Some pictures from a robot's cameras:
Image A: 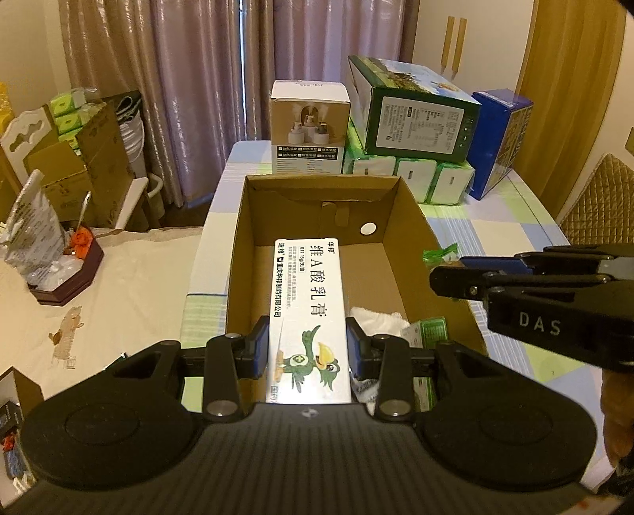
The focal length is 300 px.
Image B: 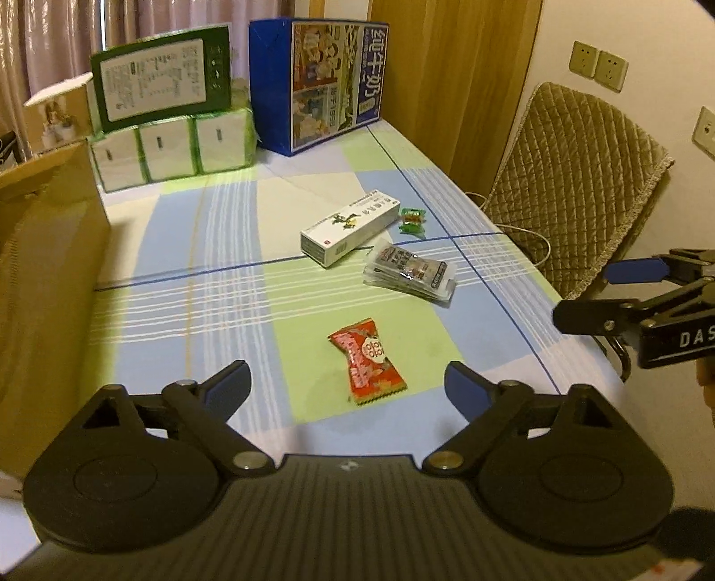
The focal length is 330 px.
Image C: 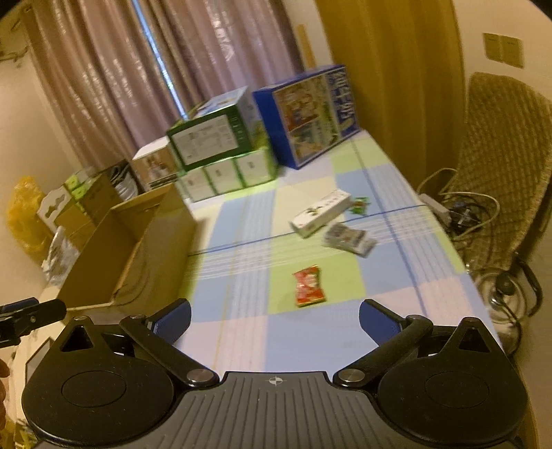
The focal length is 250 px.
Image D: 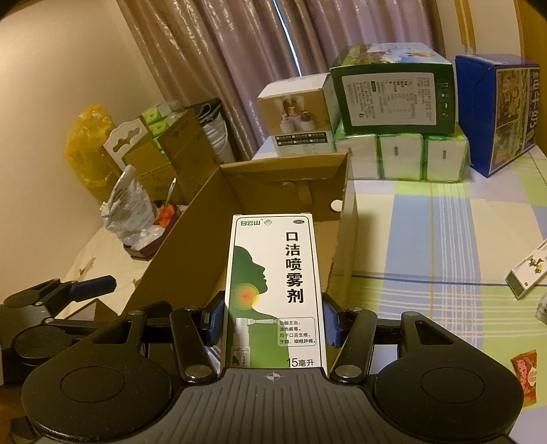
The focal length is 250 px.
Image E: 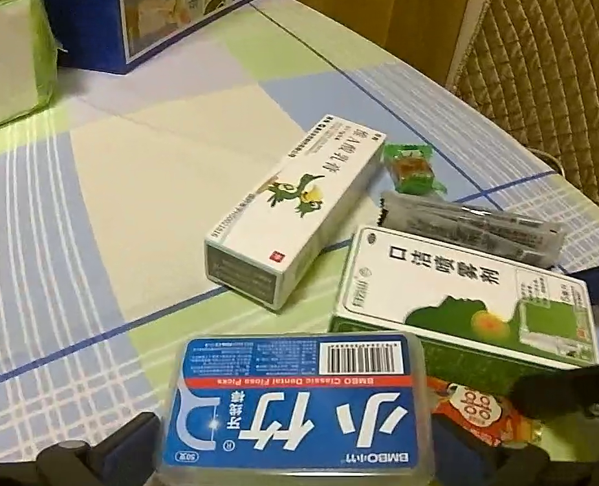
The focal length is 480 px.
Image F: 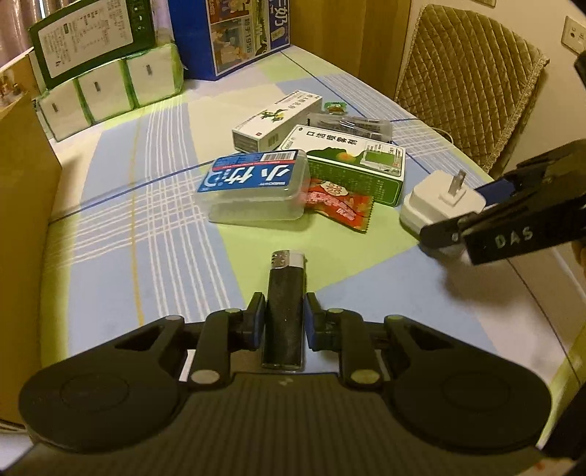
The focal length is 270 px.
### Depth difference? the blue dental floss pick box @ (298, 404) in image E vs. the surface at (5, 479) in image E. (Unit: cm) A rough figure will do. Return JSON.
{"result_cm": 6}

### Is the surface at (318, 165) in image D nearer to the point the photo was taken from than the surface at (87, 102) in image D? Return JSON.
{"result": true}

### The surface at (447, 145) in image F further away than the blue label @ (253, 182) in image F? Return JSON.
{"result": true}

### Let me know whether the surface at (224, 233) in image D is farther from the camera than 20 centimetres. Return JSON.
{"result": true}

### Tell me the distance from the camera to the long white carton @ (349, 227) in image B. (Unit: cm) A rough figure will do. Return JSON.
{"result_cm": 34}

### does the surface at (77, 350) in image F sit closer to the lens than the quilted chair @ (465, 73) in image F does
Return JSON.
{"result": true}

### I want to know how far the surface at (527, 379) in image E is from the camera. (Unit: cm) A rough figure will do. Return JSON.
{"result_cm": 17}

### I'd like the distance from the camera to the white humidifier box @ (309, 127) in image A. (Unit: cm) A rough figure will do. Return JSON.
{"result_cm": 48}

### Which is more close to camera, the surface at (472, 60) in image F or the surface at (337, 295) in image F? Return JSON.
{"result": "surface at (337, 295) in image F"}

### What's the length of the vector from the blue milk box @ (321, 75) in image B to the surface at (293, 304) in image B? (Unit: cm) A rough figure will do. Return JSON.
{"result_cm": 39}

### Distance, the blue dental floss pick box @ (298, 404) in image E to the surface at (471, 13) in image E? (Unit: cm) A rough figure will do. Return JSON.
{"result_cm": 91}

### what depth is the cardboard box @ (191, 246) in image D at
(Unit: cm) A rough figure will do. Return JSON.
{"result_cm": 36}

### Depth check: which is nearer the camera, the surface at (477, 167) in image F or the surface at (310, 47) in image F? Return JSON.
{"result": "surface at (477, 167) in image F"}

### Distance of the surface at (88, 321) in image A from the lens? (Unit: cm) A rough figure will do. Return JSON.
{"result_cm": 63}

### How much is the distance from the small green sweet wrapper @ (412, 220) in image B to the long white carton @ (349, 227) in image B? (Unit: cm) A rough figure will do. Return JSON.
{"result_cm": 9}

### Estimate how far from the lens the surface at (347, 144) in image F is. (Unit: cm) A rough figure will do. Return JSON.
{"result_cm": 24}

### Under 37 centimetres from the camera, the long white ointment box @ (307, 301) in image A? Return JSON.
{"result": true}

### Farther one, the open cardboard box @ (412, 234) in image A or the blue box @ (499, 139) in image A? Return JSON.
{"result": "blue box"}

